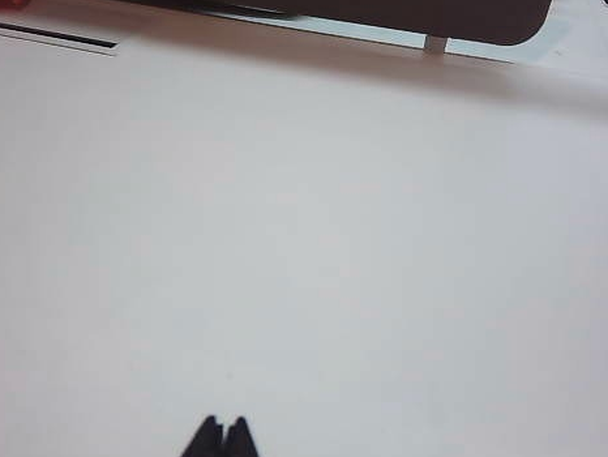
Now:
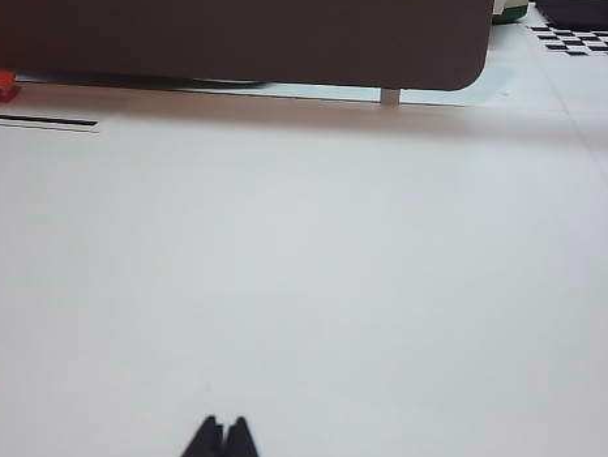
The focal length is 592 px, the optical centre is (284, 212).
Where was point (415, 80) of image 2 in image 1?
[466, 30]
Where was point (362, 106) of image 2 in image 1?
[403, 52]
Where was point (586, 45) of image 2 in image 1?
out of view
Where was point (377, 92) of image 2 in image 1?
[422, 38]
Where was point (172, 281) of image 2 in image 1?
[193, 243]
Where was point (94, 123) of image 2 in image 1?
[113, 45]
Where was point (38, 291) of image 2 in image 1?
[47, 241]
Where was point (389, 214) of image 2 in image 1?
[429, 186]
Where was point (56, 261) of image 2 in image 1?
[68, 207]
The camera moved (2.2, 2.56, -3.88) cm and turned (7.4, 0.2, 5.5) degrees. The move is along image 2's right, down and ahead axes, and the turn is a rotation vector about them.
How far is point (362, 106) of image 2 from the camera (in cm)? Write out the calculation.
In image 1: (403, 52)
Lens distortion: small
Corrected for the turn = (403, 52) rotated by (-7.4, -0.2, -5.5) degrees = (386, 122)
Shift in x = 386 − 362 = 24 px
Pixels from centre = 386 − 284 = 102 px
Depth = (focal length × move right − pixels from centre × move ahead) / shift = (592 × 2.2 − 102 × (-3.88)) / 24 = (1302.4 − (-395.76)) / 24 = 1698.16 / 24 = 70.8 cm
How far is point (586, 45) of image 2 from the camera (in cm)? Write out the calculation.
In image 1: out of view, so can't triangulate
Depth by eye ≈ 95.2 cm
